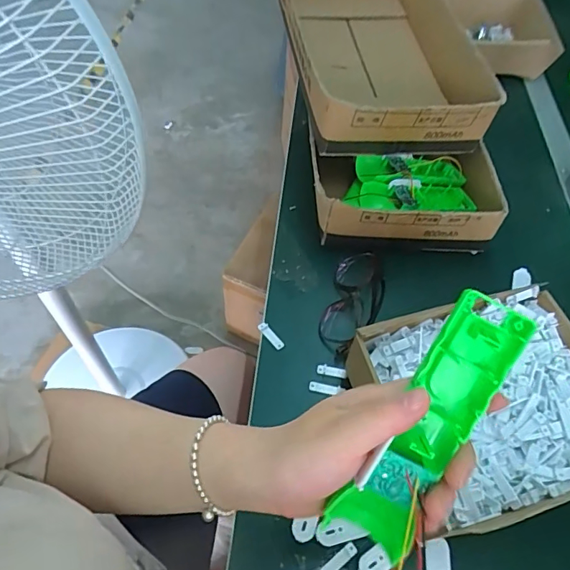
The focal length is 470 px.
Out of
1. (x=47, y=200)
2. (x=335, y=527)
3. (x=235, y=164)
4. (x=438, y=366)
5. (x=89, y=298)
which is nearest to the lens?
(x=438, y=366)

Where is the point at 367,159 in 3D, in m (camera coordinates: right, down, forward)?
(0.102, -0.156, 0.582)

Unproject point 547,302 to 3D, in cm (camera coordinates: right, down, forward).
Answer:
(26.2, 1.8, 46.9)

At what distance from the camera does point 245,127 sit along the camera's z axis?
1796 millimetres

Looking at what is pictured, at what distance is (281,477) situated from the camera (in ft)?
0.875

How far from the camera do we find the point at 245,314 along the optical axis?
48.05 inches

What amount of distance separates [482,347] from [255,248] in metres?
0.937

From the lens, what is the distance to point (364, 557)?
39.4cm

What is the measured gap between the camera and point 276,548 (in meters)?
0.400

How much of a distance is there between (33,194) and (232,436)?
307 millimetres

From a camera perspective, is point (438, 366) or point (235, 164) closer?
point (438, 366)

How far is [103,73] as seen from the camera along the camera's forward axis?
0.319 metres

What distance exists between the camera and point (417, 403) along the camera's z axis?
9.51 inches

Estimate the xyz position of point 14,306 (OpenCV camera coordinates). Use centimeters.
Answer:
(-73.0, 5.9, 126.8)

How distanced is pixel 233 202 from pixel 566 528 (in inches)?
53.72

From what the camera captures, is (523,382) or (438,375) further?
(523,382)

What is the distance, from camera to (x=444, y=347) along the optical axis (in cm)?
26.0

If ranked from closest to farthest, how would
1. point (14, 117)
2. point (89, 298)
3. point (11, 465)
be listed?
1. point (11, 465)
2. point (14, 117)
3. point (89, 298)

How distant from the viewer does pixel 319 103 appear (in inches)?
20.98

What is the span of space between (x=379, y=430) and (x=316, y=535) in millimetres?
211

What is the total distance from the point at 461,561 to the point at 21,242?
509 millimetres

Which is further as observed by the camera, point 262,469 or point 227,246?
point 227,246

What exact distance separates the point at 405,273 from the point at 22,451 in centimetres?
42.5
